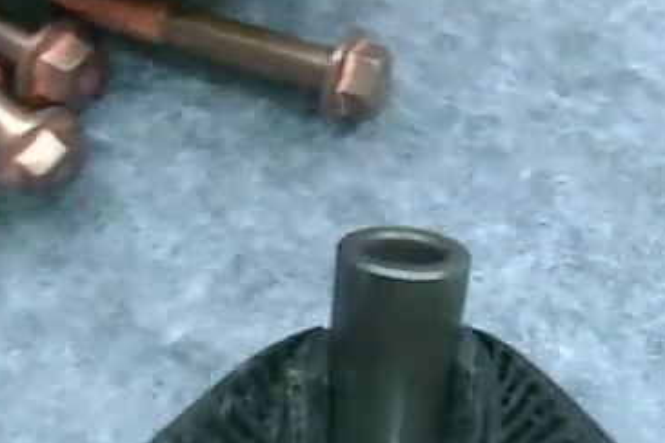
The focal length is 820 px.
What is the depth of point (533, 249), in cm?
17.5
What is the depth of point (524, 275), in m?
0.175
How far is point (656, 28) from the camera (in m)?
0.173
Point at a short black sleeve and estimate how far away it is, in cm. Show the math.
Location: (398, 304)
Edge pixels: (329, 357), (452, 370)
Size in pixels = sqrt((452 - 329)**2 + (370 - 357)**2) = 124 px
Physical size ~ 1.7 cm
Distance = focal length * physical size / size in pixels = 820 * 1.7 / 124 = 11.2 cm
